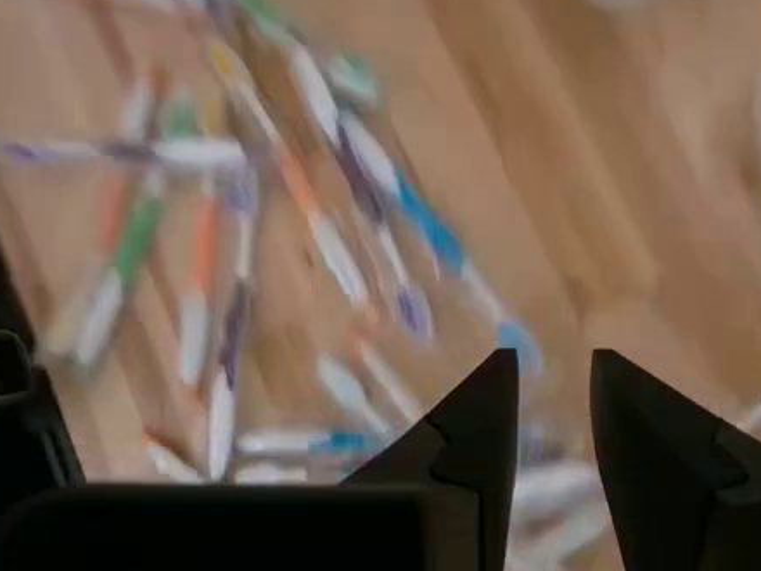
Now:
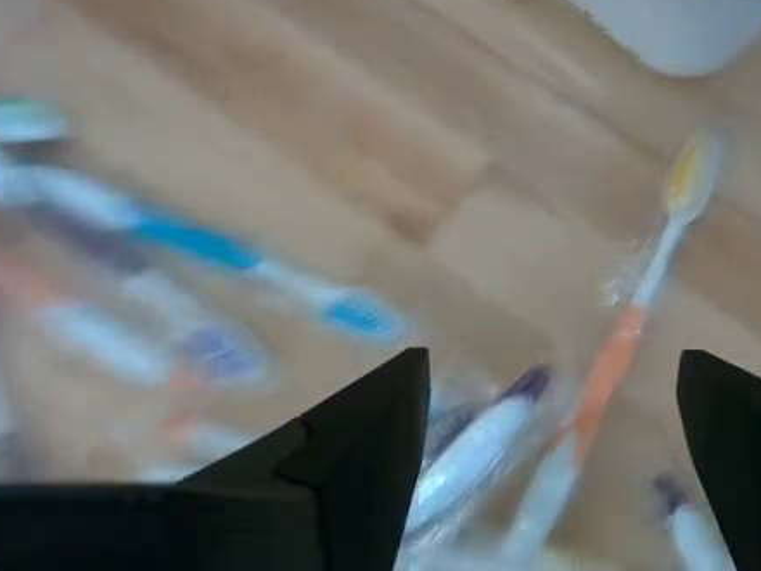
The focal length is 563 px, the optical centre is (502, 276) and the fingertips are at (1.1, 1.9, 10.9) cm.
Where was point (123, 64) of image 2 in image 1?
[439, 72]
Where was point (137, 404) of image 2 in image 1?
[336, 307]
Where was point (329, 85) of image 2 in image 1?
[576, 164]
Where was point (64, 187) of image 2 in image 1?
[359, 137]
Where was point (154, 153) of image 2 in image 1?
[428, 145]
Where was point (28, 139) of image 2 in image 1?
[351, 91]
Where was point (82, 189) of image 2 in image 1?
[368, 144]
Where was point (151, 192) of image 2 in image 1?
[407, 167]
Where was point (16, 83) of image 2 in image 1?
[361, 45]
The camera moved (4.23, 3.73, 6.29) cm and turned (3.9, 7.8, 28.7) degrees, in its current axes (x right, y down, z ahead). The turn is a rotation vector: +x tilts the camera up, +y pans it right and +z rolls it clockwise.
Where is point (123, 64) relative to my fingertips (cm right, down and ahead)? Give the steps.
Match in image 1: (439, 72)
Lens distortion: small
Corrected for the turn = (439, 72) rotated by (-3.9, -7.8, -28.7) degrees = (281, 181)
Shift in x = 281 - 123 = 158 px
Pixels from centre = 281 - 502 = -221 px
Depth = (focal length · move right - pixels from centre · move ahead) / shift = (563 · 4.23 - (-221) · 6.29) / 158 = (2381.49 - (-1390.09)) / 158 = 3771.58 / 158 = 23.9 cm
Right of the camera ≈ -16.3 cm
Down from the camera ≈ -9.1 cm
From the fingertips = (right, down, depth) - fingertips = (-16.3, -9.1, 23.9) - (1.1, 1.9, 10.9) = (-17.4, -11.0, 13.0) cm
Between the fingers? no
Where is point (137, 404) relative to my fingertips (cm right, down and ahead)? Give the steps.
Match in image 1: (336, 307)
Lens distortion: small
Corrected for the turn = (336, 307) rotated by (-3.9, -7.8, -28.7) degrees = (298, 447)
Shift in x = 298 - 137 = 161 px
Pixels from centre = 298 - 502 = -204 px
Depth = (focal length · move right - pixels from centre · move ahead) / shift = (563 · 4.23 - (-204) · 6.29) / 161 = (2381.49 - (-1283.16)) / 161 = 3664.65 / 161 = 22.8 cm
Right of the camera ≈ -15.0 cm
Down from the camera ≈ 5.2 cm
From the fingertips = (right, down, depth) - fingertips = (-15.0, 5.2, 22.8) - (1.1, 1.9, 10.9) = (-16.1, 3.3, 11.9) cm
Between the fingers? no
